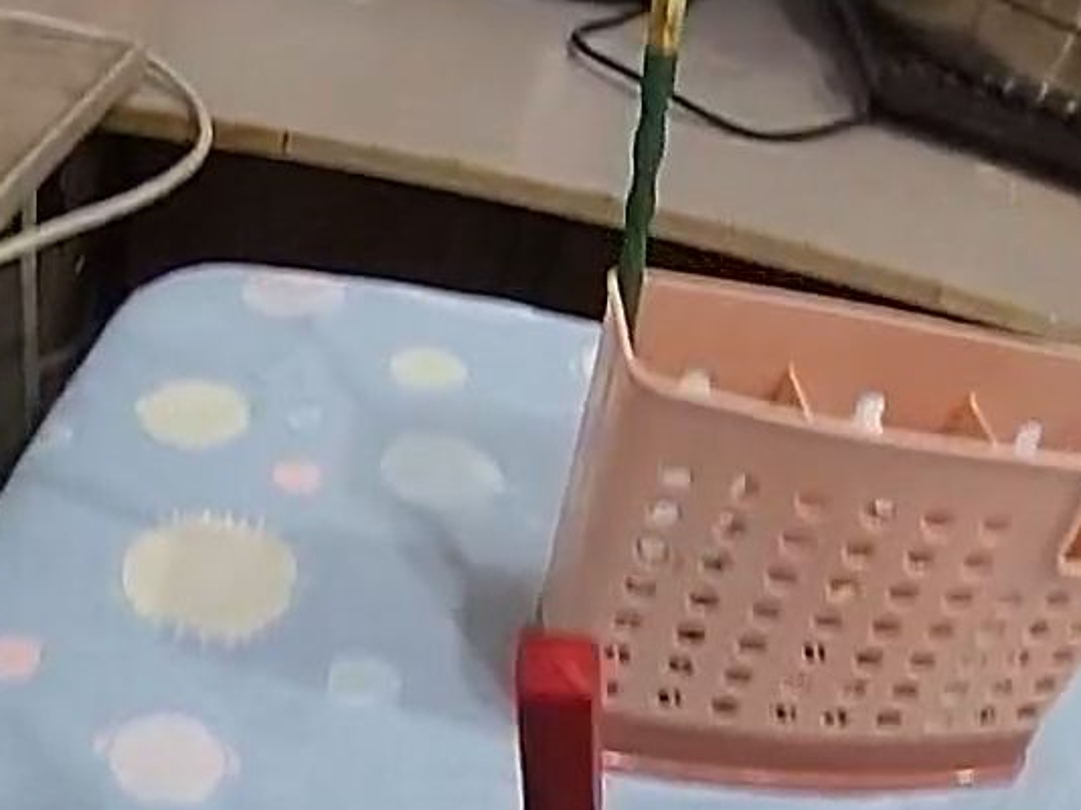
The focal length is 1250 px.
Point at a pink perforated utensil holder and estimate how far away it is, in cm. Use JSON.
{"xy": [845, 537], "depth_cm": 33.3}
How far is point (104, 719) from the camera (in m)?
0.365
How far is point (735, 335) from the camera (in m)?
0.361
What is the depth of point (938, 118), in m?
0.792
